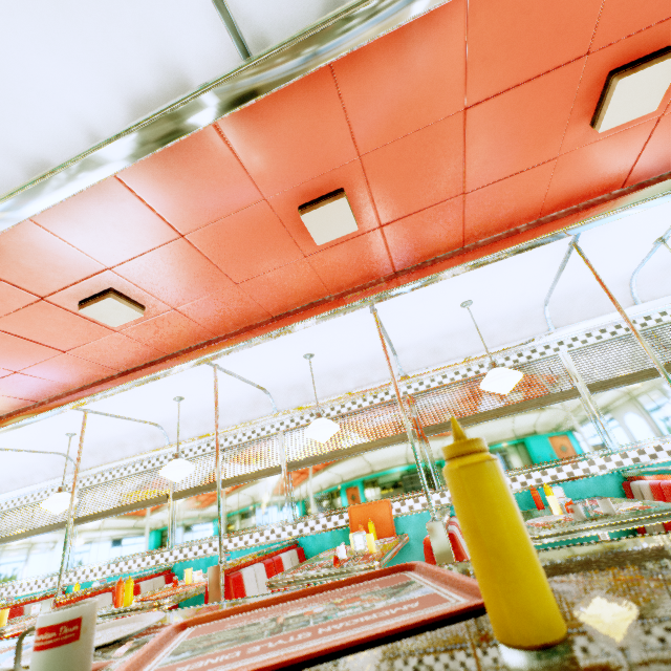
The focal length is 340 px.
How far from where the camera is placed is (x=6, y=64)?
134cm

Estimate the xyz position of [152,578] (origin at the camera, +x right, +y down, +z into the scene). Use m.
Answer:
(-2.46, 3.27, 4.52)

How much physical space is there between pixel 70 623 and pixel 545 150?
10.4 feet

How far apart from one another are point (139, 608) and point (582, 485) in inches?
182

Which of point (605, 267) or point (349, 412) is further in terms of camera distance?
point (349, 412)

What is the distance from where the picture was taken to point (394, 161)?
2.21 meters

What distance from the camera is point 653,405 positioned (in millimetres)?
3799

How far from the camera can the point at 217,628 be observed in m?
0.63

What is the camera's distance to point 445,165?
2.30m

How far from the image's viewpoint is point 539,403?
13.5ft

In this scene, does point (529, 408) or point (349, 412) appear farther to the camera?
point (349, 412)

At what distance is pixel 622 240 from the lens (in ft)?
11.0

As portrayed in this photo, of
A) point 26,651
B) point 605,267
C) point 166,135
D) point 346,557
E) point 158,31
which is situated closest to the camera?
point 26,651

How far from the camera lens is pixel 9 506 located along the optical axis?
6.28 m

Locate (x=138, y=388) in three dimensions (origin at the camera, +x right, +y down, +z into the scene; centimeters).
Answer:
(-245, 66, 418)

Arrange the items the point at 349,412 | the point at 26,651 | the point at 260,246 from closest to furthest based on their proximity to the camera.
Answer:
the point at 26,651
the point at 260,246
the point at 349,412

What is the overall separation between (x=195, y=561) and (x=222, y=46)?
5755 mm

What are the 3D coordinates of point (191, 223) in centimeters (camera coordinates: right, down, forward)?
(-99, -77, 231)

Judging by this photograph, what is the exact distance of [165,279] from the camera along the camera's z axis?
8.98ft

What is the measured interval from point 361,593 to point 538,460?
4.16 meters

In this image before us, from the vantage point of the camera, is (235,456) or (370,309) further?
(235,456)

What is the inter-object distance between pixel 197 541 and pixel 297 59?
5.72 meters

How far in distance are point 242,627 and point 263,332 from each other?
2.97 m
